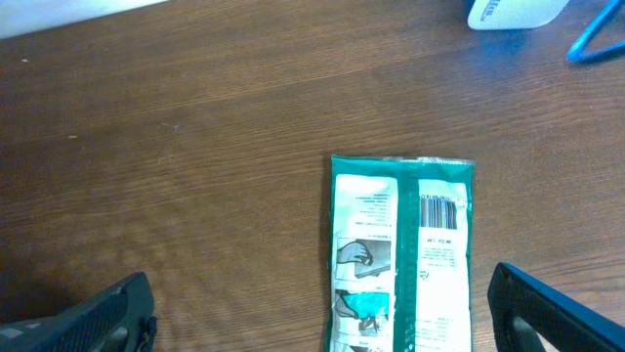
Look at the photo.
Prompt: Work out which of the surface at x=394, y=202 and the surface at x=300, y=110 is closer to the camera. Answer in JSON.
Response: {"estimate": "surface at x=394, y=202"}

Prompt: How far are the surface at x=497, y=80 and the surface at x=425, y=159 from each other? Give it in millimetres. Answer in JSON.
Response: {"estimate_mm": 123}

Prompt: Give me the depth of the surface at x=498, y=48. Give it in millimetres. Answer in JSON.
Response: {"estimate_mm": 347}

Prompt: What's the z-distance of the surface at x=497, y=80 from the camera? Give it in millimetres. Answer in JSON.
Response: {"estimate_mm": 340}

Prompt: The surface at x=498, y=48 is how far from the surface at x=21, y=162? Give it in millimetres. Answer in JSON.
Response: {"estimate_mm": 565}

